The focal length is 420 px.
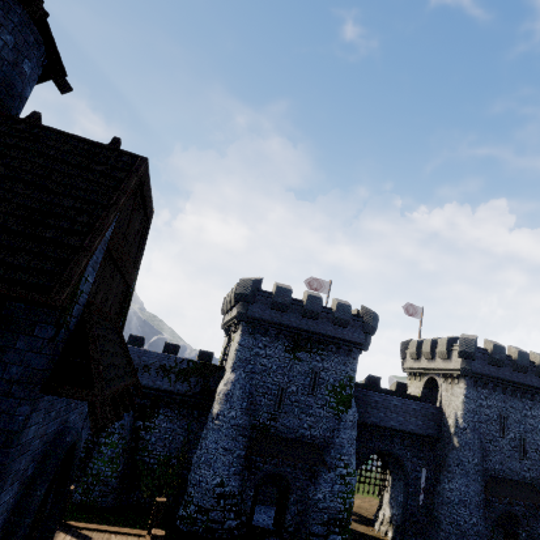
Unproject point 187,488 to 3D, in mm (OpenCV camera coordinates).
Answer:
(-5488, 14980, 30272)

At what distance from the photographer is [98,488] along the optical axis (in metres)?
29.3

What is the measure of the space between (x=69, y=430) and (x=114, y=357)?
147 cm

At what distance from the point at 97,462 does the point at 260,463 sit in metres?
11.0

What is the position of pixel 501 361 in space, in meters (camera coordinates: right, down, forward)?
(20.23, 7.96, 35.30)

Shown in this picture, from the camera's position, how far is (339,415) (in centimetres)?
3238

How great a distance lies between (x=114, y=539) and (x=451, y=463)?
29028mm

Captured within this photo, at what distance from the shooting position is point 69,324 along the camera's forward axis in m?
6.32

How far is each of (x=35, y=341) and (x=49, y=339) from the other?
148 millimetres

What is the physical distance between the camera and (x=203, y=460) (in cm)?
2924

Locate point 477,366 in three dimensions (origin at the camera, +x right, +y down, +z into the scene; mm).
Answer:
(18056, 8340, 35220)

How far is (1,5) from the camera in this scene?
334 inches

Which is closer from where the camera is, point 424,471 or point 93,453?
point 93,453

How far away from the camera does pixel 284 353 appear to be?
106 feet

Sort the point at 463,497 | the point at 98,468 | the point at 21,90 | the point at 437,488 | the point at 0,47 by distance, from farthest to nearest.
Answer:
the point at 437,488
the point at 463,497
the point at 98,468
the point at 21,90
the point at 0,47

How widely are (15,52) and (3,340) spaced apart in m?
6.73

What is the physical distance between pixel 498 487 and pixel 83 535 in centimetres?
3231

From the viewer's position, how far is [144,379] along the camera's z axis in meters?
32.5

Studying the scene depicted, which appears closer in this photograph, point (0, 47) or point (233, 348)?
point (0, 47)

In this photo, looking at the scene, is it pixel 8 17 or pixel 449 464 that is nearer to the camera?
pixel 8 17

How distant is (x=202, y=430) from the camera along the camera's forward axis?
3312 cm

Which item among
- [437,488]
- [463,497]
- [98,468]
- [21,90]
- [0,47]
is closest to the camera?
[0,47]

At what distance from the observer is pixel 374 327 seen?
33.8m
